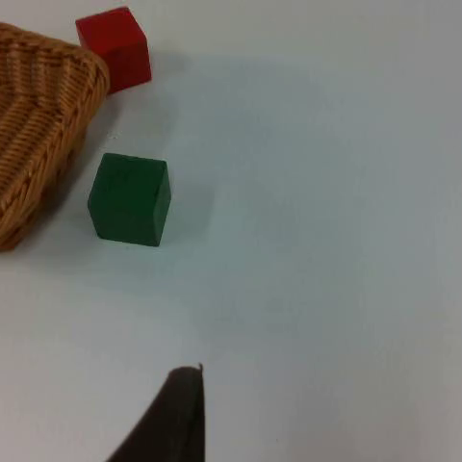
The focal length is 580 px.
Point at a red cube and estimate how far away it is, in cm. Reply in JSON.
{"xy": [111, 34], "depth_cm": 50.6}
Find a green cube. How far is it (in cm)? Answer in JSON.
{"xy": [130, 192], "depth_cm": 42.3}
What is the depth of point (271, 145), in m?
0.510
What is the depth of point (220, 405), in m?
0.393
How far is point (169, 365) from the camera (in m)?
0.407
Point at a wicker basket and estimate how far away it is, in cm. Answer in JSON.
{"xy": [12, 95], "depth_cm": 51.7}
